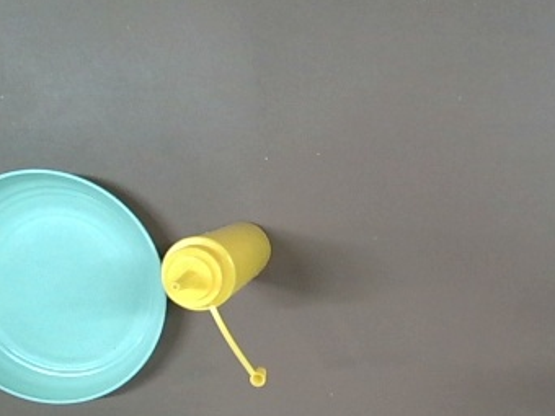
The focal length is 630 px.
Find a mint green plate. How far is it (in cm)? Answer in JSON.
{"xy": [46, 289], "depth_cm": 54.0}
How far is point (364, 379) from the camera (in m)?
0.553
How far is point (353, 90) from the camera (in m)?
0.509
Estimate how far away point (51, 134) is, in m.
0.522
